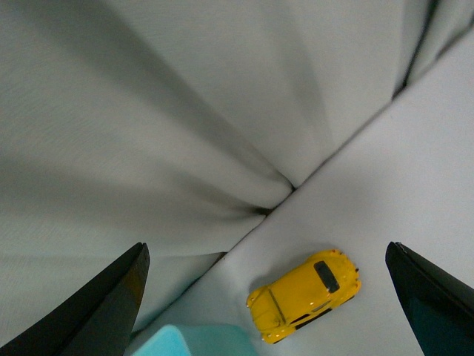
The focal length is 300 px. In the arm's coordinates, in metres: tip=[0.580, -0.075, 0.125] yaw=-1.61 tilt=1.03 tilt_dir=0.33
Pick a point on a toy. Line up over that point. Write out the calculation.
Toy: pixel (305, 294)
Going straight down, the gripper lands at: (351, 282)
Gap right in the picture ≈ -0.035 m
Gap up in the picture ≈ -0.010 m
Picture right, in the arm's axes = (cos(yaw), sin(yaw)) = (cos(-1.61), sin(-1.61)) = (-0.039, -0.999)
Picture up, in the arm's axes = (-sin(yaw), cos(yaw)) = (0.999, -0.039)
Move = gap right × picture right + gap up × picture up = -0.035 × (-0.039, -0.999) + (-0.010) × (0.999, -0.039) = (-0.009, 0.035) m
Target = tip + move = (0.580, -0.075) + (-0.009, 0.035) = (0.571, -0.040) m
Distance to move = √((-0.009)² + 0.035²) = 0.036 m
Lined up to begin with (within 0.02 m)? 0.036 ≥ 0.02, so no
